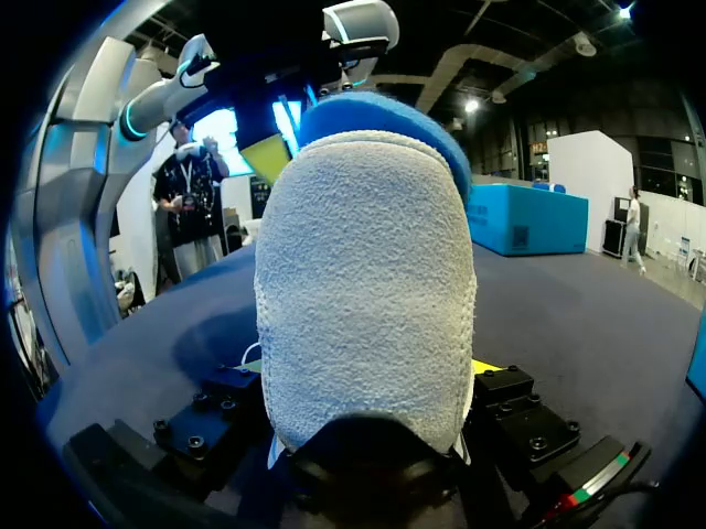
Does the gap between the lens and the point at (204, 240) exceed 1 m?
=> yes
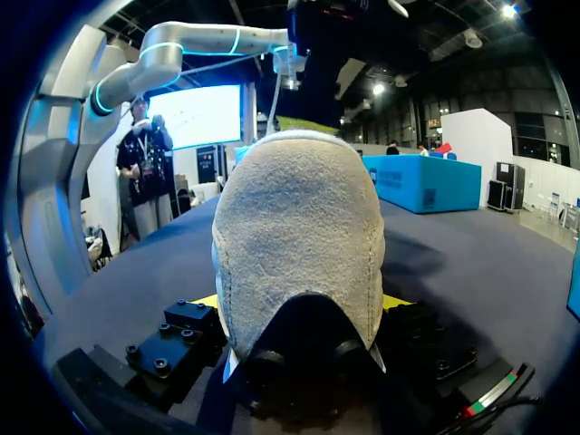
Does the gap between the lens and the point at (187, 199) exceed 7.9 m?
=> no
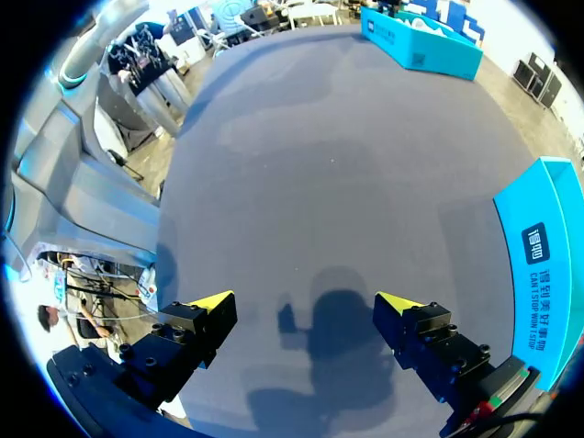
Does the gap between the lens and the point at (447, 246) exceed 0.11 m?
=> yes
